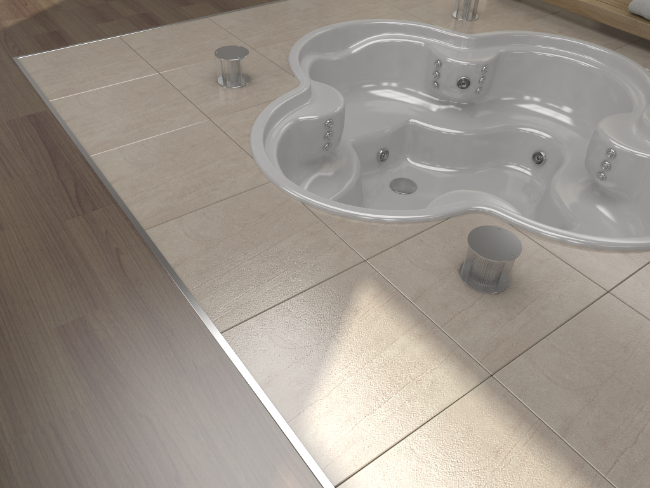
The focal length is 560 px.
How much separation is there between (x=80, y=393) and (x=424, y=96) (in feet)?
8.19

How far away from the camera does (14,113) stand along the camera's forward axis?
7.47ft

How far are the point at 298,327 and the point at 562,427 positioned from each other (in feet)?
2.24

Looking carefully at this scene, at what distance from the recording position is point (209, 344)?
57.0 inches

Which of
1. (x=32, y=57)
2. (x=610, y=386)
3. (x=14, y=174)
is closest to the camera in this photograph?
(x=610, y=386)

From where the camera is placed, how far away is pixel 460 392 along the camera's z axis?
53.7 inches

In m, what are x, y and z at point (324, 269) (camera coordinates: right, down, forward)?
(0.00, 0.08, 1.66)

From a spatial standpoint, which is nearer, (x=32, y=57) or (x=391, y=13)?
(x=32, y=57)

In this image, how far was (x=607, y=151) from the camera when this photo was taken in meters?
2.37

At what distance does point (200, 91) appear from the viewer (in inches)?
96.9

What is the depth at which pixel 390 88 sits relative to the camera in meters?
3.25

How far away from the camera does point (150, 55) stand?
8.91 feet

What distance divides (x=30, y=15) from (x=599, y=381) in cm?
322

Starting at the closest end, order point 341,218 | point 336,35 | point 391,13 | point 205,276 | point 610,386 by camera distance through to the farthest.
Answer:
point 610,386, point 205,276, point 341,218, point 336,35, point 391,13

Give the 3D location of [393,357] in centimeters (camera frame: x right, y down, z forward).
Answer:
(17, 29, 143)

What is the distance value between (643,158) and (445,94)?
109cm

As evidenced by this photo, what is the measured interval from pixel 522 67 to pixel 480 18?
0.39 meters

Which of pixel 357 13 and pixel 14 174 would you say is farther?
pixel 357 13

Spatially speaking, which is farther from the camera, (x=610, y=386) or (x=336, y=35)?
(x=336, y=35)

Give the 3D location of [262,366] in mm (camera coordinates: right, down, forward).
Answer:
(-156, 304, 1402)

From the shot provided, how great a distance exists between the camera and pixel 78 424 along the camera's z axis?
4.17ft

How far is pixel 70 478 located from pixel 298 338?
60 cm

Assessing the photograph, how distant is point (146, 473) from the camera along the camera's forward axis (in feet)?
3.91
